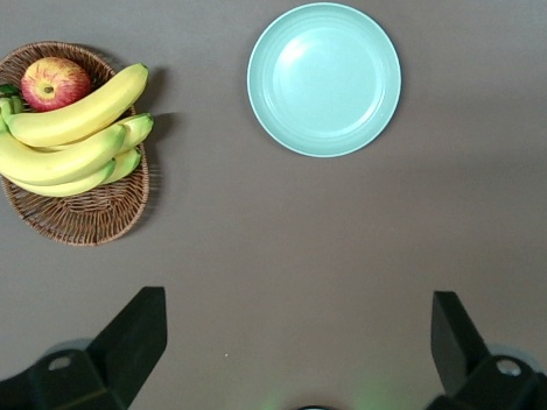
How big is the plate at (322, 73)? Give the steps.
Actual size ≈ 19.9 cm
Edges: (324, 2), (324, 156)
Size in pixels = 156 − 2 = 154 px
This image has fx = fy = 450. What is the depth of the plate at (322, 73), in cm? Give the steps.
Depth = focal length × actual size / size in pixels = 450 × 19.9 / 154 = 58.1 cm
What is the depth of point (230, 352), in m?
0.69
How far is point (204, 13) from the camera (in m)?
0.59
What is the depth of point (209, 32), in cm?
59.8
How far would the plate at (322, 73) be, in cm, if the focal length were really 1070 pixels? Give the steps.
Depth = focal length × actual size / size in pixels = 1070 × 19.9 / 154 = 138.3 cm
